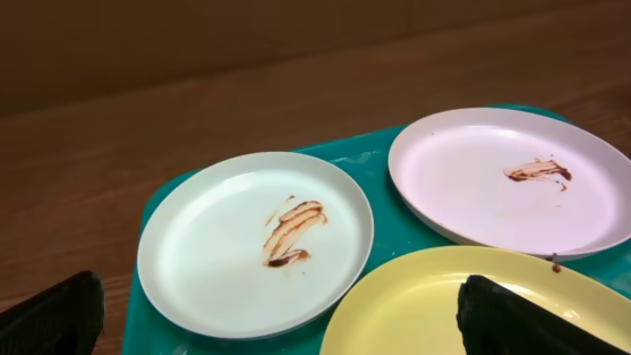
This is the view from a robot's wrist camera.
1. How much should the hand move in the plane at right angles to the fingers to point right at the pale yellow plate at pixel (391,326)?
right: 6.8 centimeters, then down: 11.7 centimeters
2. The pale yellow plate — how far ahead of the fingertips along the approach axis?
roughly 8.6 centimeters
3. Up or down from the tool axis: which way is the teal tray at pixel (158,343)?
down
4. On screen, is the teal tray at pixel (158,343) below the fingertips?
yes
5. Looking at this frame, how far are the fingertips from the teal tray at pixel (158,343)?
roughly 19.2 centimeters
